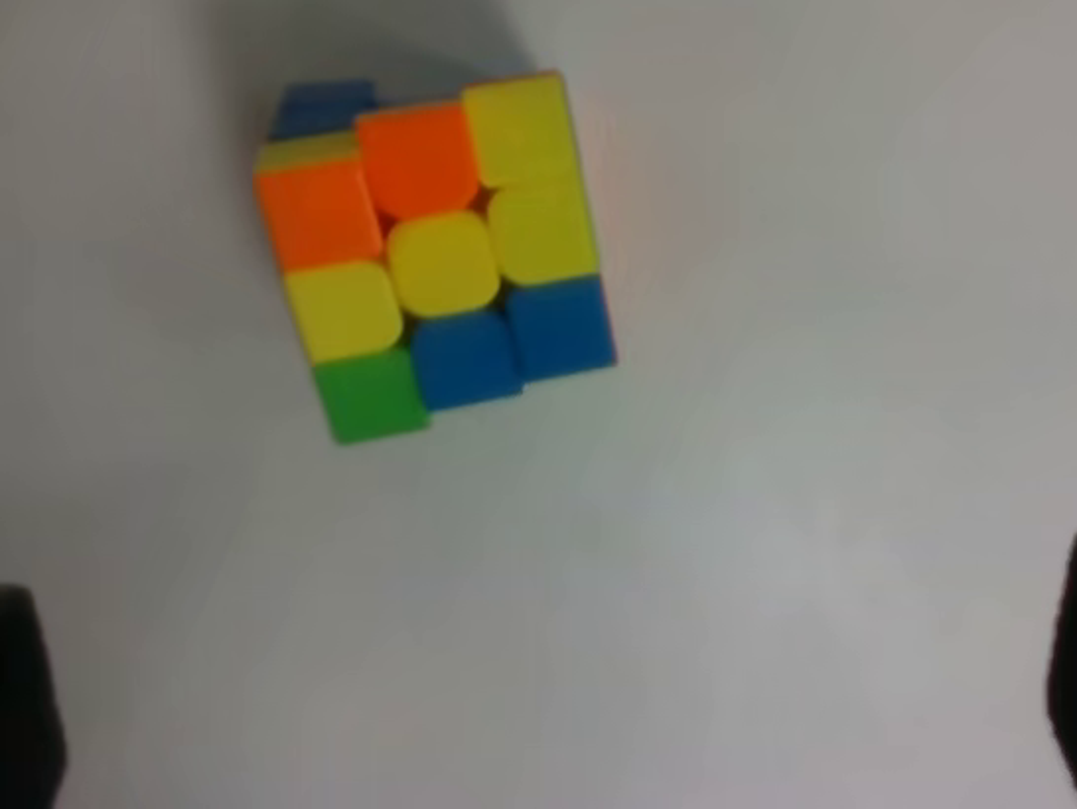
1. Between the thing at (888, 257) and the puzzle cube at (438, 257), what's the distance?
12.0 cm
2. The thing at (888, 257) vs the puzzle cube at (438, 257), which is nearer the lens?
the puzzle cube
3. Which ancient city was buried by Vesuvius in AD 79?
Pompeii
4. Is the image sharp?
No, the image is rather soft and blurry.
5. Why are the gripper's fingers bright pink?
They aren't pink; they're black.
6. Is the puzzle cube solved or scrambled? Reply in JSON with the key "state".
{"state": "scrambled"}
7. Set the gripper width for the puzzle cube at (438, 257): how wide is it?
5.4 cm
